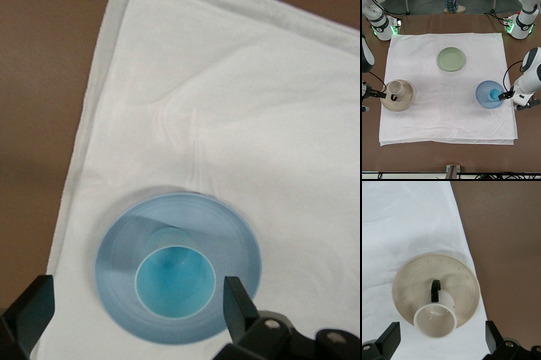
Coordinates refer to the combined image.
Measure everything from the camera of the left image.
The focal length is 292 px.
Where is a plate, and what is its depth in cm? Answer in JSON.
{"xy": [121, 247], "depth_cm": 34.9}
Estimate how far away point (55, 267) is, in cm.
35.4
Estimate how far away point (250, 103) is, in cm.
32.5
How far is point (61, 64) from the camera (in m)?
0.308
